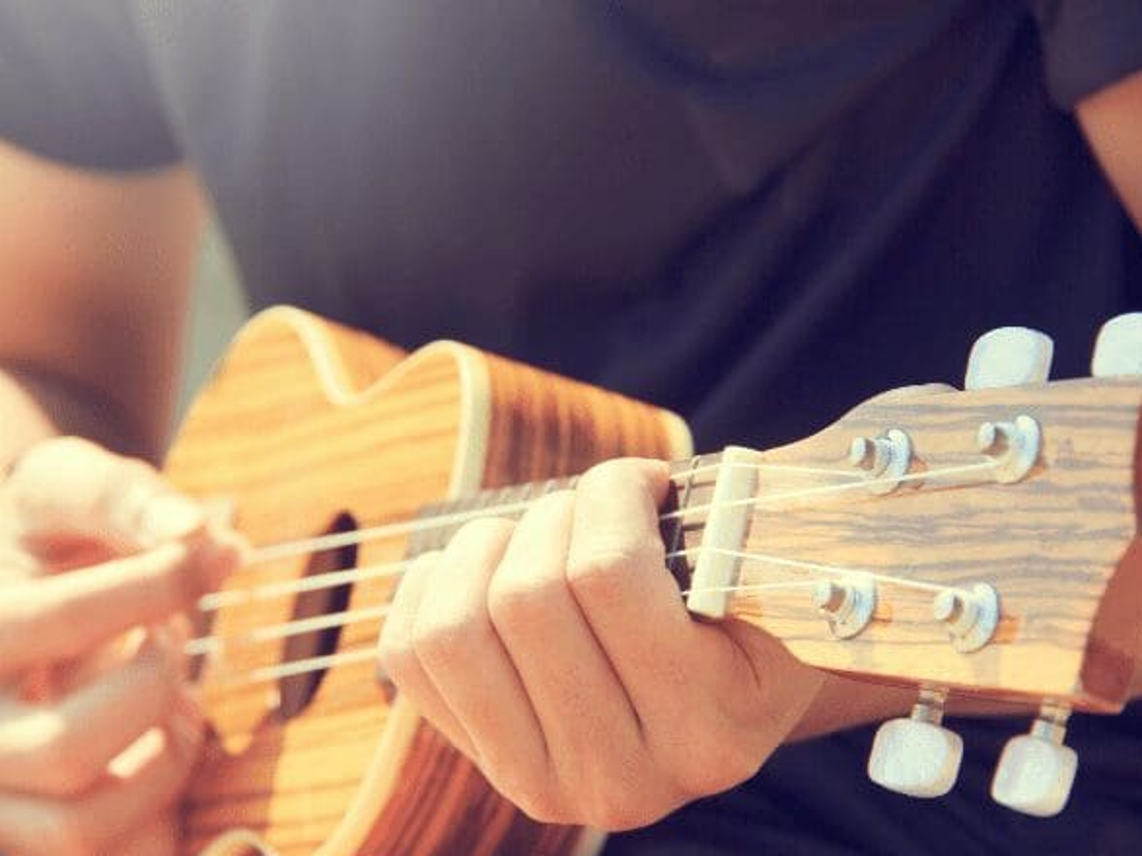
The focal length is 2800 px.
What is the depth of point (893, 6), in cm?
71.7
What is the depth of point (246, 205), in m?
0.871
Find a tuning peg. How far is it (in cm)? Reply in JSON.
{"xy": [1037, 767], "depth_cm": 57.5}
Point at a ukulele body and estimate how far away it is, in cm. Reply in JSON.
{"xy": [345, 475], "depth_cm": 81.6}
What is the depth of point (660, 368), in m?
0.783
